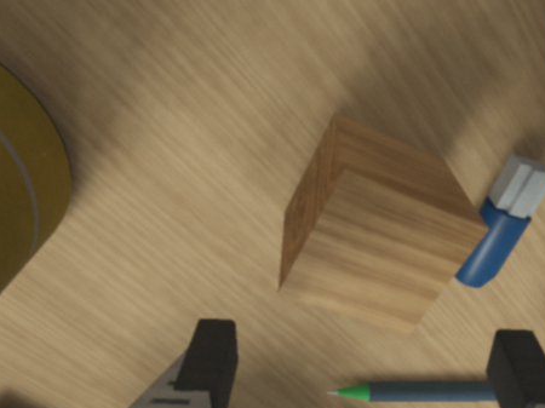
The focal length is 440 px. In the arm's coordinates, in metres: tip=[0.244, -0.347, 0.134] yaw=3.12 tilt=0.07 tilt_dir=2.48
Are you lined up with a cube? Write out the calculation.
Cube: pixel (374, 228)
Going straight down, the gripper lands at: (347, 237)
Offset right in the picture ≈ 0.001 m
Offset up in the picture ≈ 0.029 m
Picture right, in the arm's axes = (cos(yaw), sin(yaw)) = (cos(3.12), sin(3.12)) = (-1.000, 0.022)
Picture up, in the arm's axes = (-sin(yaw), cos(yaw)) = (-0.022, -1.000)
Move = offset right · picture right + offset up · picture up = 0.001 · (-1.000, 0.022) + 0.029 · (-0.022, -1.000) = (-0.002, -0.029) m
New position = tip + move = (0.244, -0.347) + (-0.002, -0.029) = (0.242, -0.376) m
Length of the move = √((-0.002)² + (-0.029)²) = 0.029 m
Lined up (within 0.02 m)? 0.029 ≥ 0.02, so no
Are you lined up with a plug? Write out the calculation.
Plug: pixel (505, 217)
Going straight down, the gripper lands at: (347, 237)
Offset right in the picture ≈ 0.044 m
Offset up in the picture ≈ 0.017 m
Picture right, in the arm's axes = (cos(yaw), sin(yaw)) = (cos(3.12), sin(3.12)) = (-1.000, 0.022)
Picture up, in the arm's axes = (-sin(yaw), cos(yaw)) = (-0.022, -1.000)
Move = offset right · picture right + offset up · picture up = 0.044 · (-1.000, 0.022) + 0.017 · (-0.022, -1.000) = (-0.044, -0.016) m
New position = tip + move = (0.244, -0.347) + (-0.044, -0.016) = (0.200, -0.363) m
Length of the move = √((-0.044)² + (-0.016)²) = 0.047 m
Lined up (within 0.02 m)? 0.047 ≥ 0.02, so no
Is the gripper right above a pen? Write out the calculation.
Pen: pixel (485, 391)
Going straight down, the gripper lands at: (347, 237)
Offset right in the picture ≈ 0.056 m
Offset up in the picture ≈ -0.068 m
Picture right, in the arm's axes = (cos(yaw), sin(yaw)) = (cos(3.12), sin(3.12)) = (-1.000, 0.022)
Picture up, in the arm's axes = (-sin(yaw), cos(yaw)) = (-0.022, -1.000)
Move = offset right · picture right + offset up · picture up = 0.056 · (-1.000, 0.022) + (-0.068) · (-0.022, -1.000) = (-0.055, 0.069) m
New position = tip + move = (0.244, -0.347) + (-0.055, 0.069) = (0.189, -0.278) m
Length of the move = √((-0.055)² + 0.069²) = 0.088 m
Lined up (within 0.02 m)? 0.088 ≥ 0.02, so no
